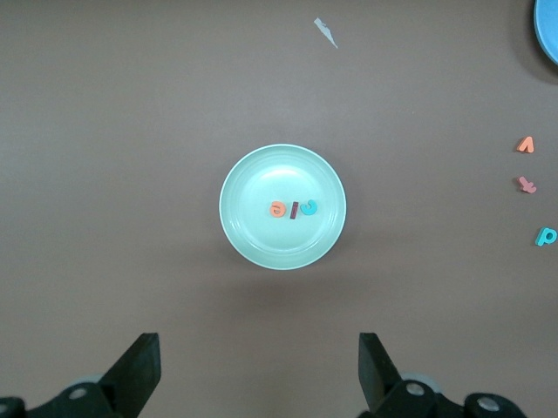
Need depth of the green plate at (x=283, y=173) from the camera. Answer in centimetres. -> Approximately 53.9cm.
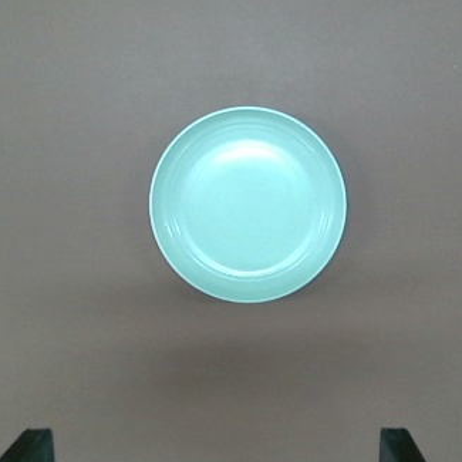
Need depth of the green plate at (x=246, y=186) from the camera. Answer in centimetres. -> Approximately 57.0cm.
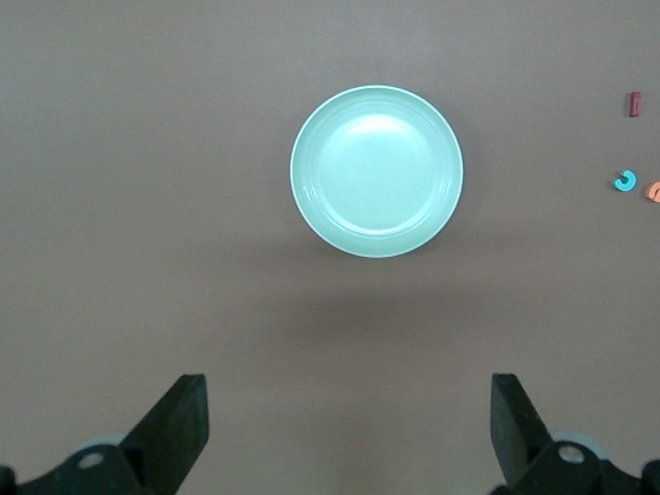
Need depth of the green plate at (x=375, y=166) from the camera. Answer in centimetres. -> Approximately 56.8cm.
